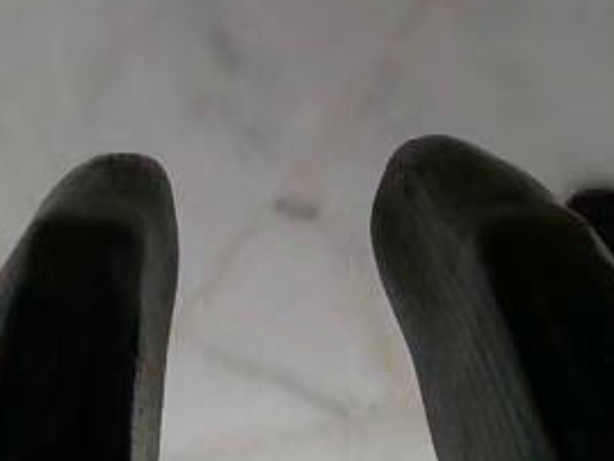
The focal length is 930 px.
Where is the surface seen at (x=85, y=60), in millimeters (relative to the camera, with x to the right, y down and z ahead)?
(-175, -134, 715)

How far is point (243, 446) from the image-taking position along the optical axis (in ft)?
2.381

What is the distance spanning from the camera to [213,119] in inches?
27.31

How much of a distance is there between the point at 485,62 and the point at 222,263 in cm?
24.0

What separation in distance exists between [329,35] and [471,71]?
0.103m

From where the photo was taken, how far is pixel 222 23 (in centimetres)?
68.4

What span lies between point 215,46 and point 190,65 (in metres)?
0.024

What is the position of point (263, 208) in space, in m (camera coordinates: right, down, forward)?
(-0.033, -0.017, 0.695)

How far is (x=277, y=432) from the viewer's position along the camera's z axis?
2.358 feet

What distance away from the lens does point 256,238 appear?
27.52 inches

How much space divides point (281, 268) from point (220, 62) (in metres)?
0.159

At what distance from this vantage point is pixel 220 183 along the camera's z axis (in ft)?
2.292

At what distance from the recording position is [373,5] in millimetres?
659

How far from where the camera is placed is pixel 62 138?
0.727m

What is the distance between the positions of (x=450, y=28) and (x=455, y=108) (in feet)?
0.183

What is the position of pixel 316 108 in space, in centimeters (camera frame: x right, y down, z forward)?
(0.6, -8.9, 67.6)

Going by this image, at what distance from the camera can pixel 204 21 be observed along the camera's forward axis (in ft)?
2.252

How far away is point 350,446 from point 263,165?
0.214 metres
